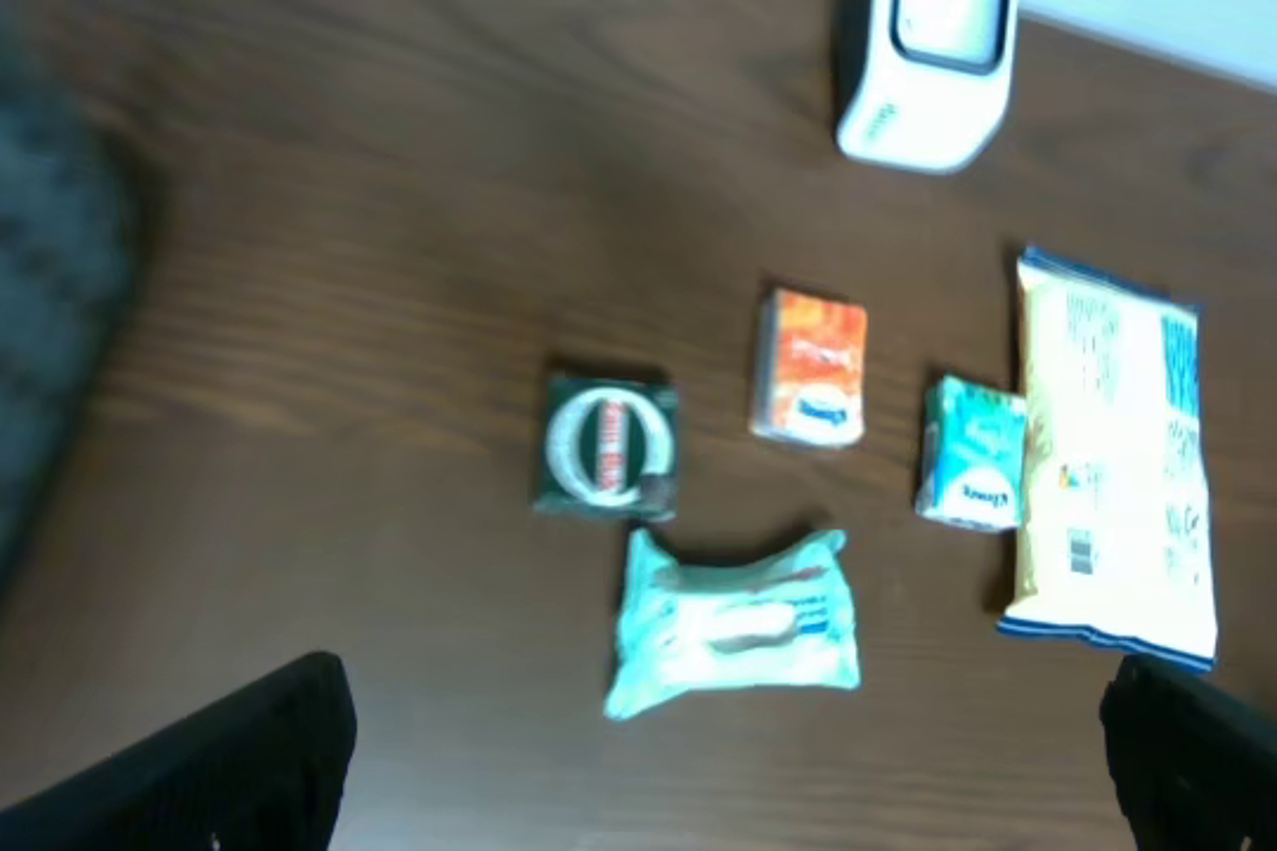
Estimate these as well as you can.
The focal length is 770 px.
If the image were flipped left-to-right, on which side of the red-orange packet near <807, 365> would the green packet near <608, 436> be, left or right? right
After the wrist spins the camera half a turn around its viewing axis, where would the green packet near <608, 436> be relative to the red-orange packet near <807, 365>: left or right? right
